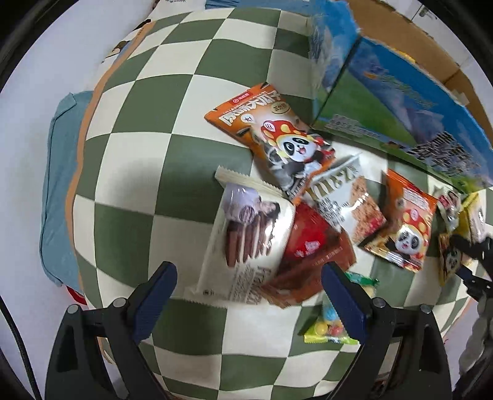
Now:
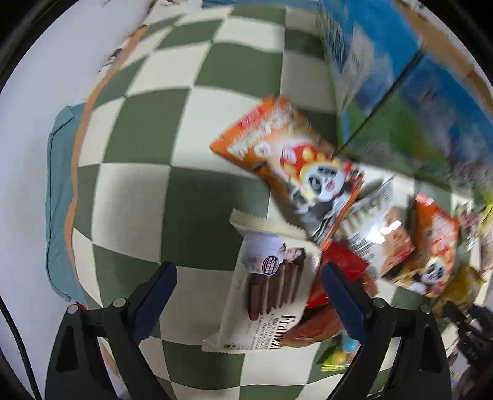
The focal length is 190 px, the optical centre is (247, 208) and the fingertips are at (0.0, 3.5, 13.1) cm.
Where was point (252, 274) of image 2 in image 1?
[230, 221]
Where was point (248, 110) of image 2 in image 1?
[239, 93]
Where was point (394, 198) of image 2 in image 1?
[363, 170]
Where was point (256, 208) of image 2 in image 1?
[240, 169]
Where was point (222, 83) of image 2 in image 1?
[219, 73]
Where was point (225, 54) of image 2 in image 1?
[223, 48]
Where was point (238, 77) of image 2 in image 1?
[233, 67]
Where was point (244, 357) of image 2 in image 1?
[226, 312]
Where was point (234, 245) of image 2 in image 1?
[217, 199]
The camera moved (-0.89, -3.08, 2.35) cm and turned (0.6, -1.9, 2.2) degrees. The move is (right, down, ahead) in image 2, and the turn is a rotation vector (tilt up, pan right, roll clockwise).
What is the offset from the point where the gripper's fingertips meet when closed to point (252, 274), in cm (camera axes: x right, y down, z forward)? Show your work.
Same point in image 1: (230, 221)
Lens distortion: small
Without the rotation = (230, 221) rotated by (-0.6, 1.9, -2.2) degrees = (237, 223)
Parallax in y = 223 - 274 = -51 px
Pixels from centre = 223 - 208 = 15 px
Depth = (focal length · move down - pixels from centre · move ahead) / parallax = (190 · (-3.08) - 15 · 2.35) / (-51) = (-585.2 - 35.25) / (-51) = -620.45 / (-51) = 12.2 cm
Right of the camera ≈ 0.3 cm
Down from the camera ≈ 4.4 cm
Offset = (right, down, depth) - fingertips = (0.3, 4.4, 12.2) - (0.0, 3.5, 13.1) = (0.3, 0.9, -0.9) cm
Between the fingers? yes
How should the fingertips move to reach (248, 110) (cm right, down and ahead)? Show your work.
Same point in image 1: (239, 93)
Lens distortion: too large to triangulate
Depth by eye ≈ 13.9 cm
Right of the camera ≈ 0.0 cm
Down from the camera ≈ -7.9 cm
Offset = (right, down, depth) - fingertips = (0.0, -7.9, 13.9) - (0.0, 3.5, 13.1) = (0.0, -11.4, 0.8) cm
Between the fingers? no
